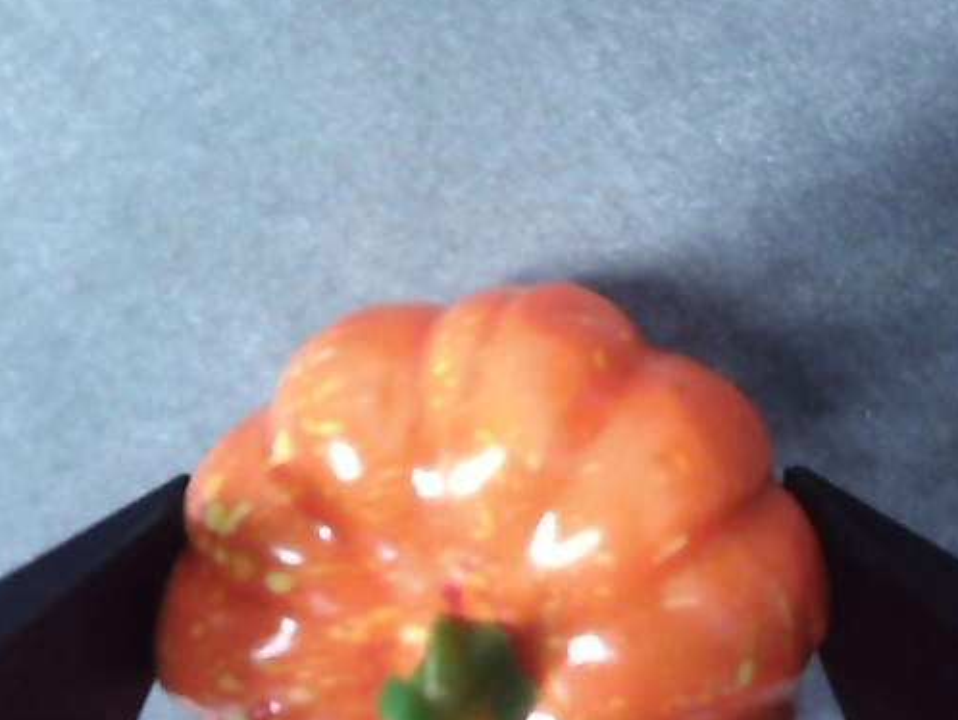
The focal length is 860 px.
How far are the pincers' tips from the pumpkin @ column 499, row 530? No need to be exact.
0.04 m

